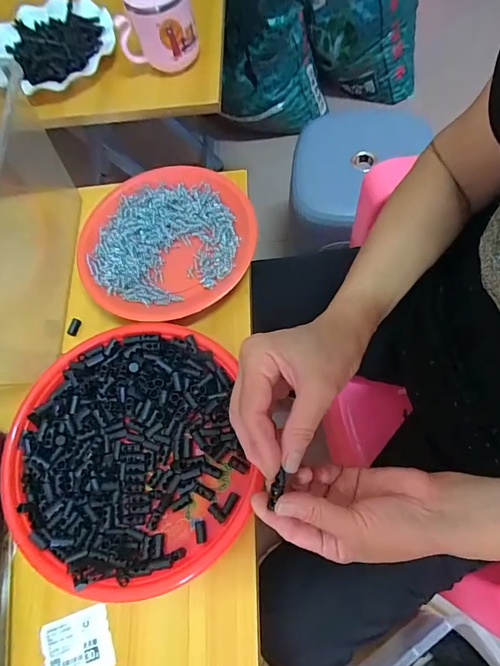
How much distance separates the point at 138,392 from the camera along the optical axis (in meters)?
0.383

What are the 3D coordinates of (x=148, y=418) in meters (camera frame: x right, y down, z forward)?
(-0.097, 0.085, 0.379)

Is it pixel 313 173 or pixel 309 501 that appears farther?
pixel 313 173

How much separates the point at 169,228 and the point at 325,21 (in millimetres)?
917

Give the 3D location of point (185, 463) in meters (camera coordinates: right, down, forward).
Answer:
(-0.059, 0.123, 0.358)

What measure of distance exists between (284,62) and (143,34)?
2.080ft

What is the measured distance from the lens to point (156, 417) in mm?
378

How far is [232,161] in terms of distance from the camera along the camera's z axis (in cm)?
125.3

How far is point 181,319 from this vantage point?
1.342 ft

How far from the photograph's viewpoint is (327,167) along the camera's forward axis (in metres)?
0.813

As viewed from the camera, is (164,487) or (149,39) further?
(149,39)

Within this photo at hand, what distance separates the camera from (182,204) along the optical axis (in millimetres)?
484

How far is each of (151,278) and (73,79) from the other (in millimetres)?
353

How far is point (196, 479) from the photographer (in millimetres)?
354

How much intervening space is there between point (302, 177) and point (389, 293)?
552 millimetres

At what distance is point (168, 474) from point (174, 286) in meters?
0.201

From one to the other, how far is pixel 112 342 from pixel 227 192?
0.215 meters

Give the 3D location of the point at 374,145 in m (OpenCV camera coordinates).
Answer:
(0.354, -0.522, 1.156)

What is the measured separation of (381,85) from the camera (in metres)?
1.173

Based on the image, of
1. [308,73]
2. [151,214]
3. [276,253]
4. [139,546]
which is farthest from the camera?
[308,73]

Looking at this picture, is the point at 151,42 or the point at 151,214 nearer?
the point at 151,214

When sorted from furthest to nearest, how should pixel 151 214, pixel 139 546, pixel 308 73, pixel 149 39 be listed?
pixel 308 73 → pixel 149 39 → pixel 151 214 → pixel 139 546

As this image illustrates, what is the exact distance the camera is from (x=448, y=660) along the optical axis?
0.444 meters
